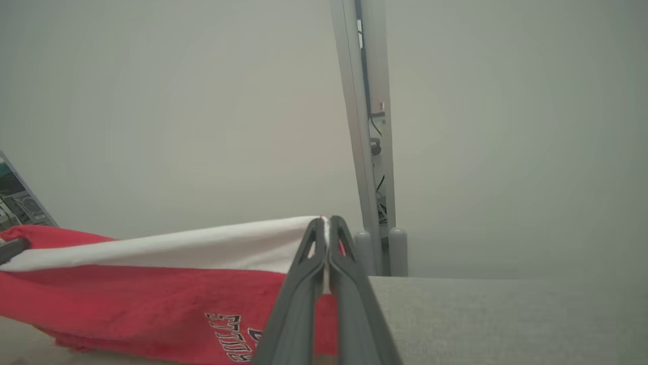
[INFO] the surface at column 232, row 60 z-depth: 45.4cm
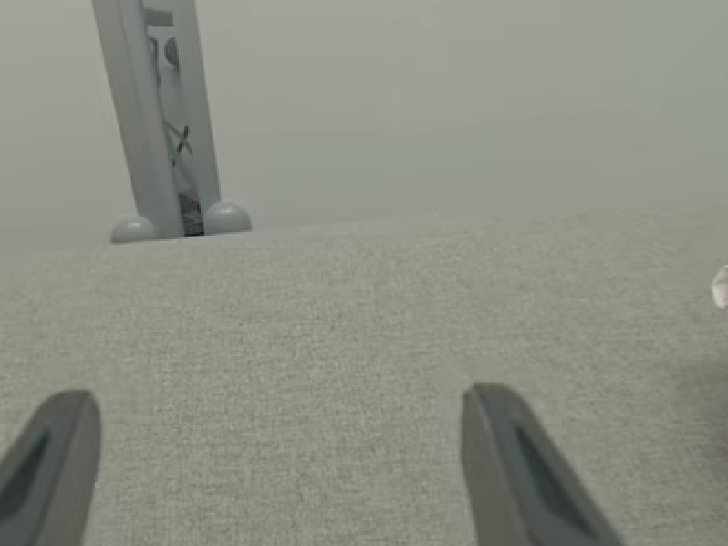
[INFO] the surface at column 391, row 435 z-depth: 28.8cm
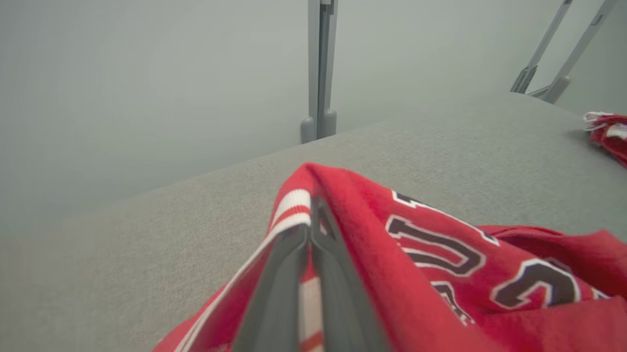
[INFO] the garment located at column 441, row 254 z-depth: 13.8cm
